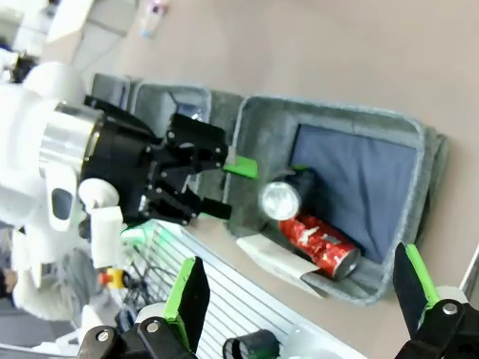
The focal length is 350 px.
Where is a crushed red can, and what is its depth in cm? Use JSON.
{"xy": [327, 245], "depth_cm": 45.8}
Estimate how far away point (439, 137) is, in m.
0.423
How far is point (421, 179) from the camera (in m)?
0.365
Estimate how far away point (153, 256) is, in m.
1.025
